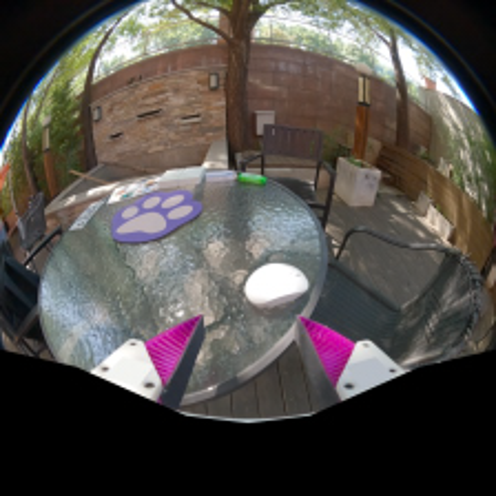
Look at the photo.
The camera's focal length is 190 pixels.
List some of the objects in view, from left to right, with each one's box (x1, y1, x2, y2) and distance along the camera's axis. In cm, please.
- purple paw mat: [111, 190, 202, 244], 46.6 cm
- green bottle: [237, 173, 266, 184], 60.6 cm
- black metal chair: [239, 124, 337, 230], 134.6 cm
- white computer mouse: [244, 264, 310, 308], 26.6 cm
- white planter box: [334, 157, 381, 206], 192.9 cm
- wooden lamp post: [352, 64, 372, 159], 183.1 cm

